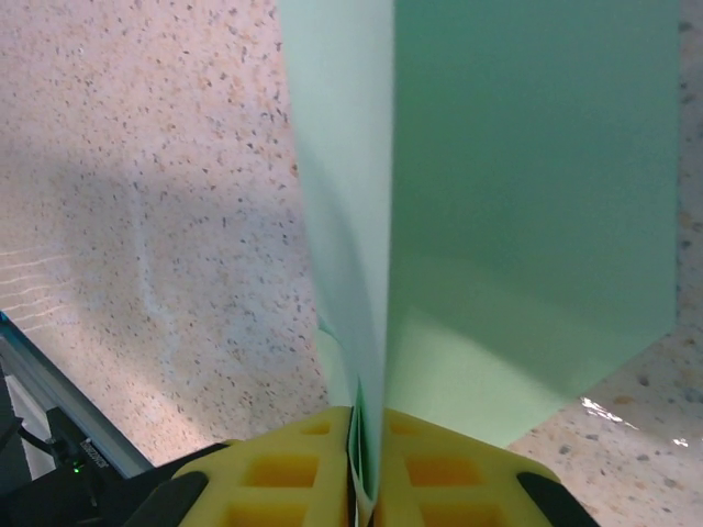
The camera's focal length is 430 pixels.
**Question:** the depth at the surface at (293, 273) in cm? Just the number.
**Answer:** 15.3

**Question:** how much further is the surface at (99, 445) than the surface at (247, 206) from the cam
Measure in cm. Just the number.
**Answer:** 20.7

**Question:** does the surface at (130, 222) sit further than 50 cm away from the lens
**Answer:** no

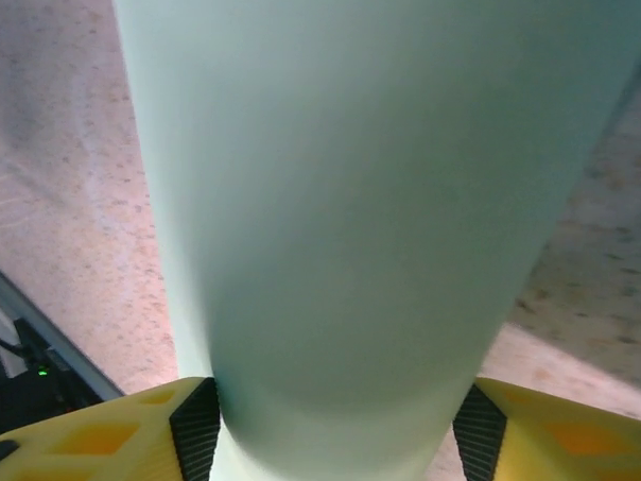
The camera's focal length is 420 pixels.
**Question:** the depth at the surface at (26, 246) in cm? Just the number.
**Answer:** 36.2

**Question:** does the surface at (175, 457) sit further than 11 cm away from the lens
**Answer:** no

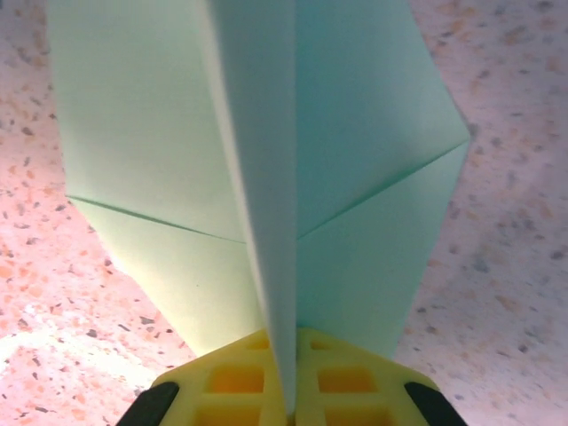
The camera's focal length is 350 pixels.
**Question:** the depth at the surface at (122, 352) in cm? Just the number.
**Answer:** 10.4

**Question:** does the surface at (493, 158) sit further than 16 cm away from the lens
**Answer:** no

